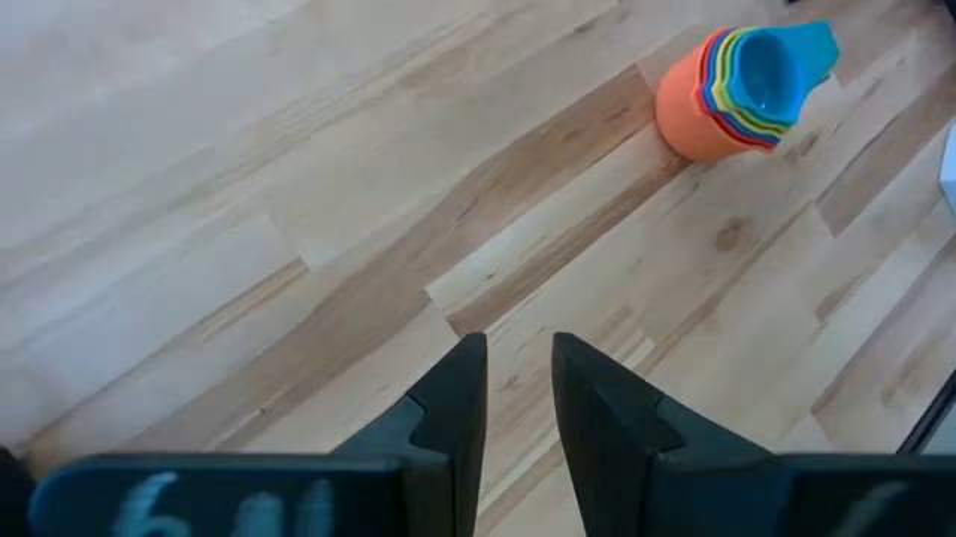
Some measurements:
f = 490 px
**Sideways adjustment for the orange cup?**
From here, 13.7 centimetres to the right.

**How far is the orange cup displaced vertically from the end effector's aim, in the end effector frame?**
3.0 centimetres up in the wrist view.

